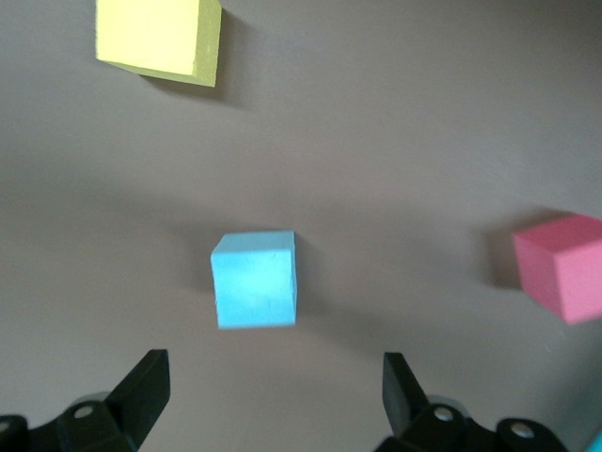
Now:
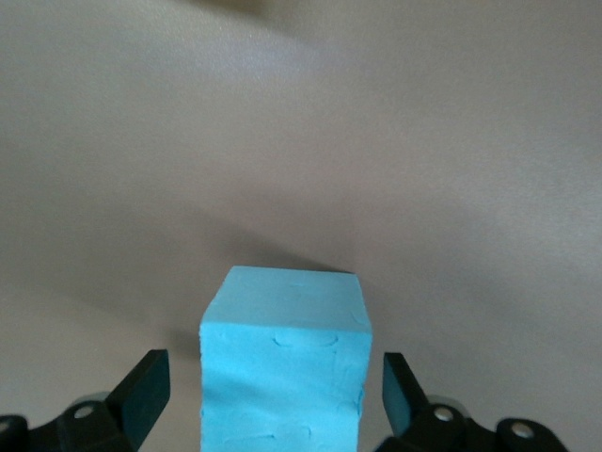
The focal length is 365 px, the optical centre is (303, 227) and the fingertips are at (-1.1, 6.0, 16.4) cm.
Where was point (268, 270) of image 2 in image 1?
[243, 233]
